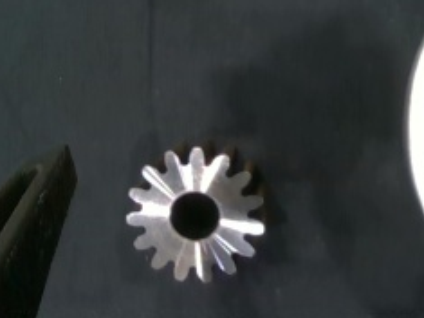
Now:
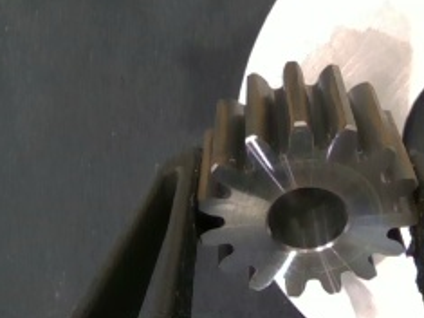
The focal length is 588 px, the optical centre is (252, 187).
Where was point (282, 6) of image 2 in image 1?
out of view
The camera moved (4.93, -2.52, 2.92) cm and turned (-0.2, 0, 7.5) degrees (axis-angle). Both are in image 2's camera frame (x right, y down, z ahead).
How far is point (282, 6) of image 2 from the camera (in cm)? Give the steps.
Match in image 1: out of view, so can't triangulate
Estimated depth ~ 14.4 cm
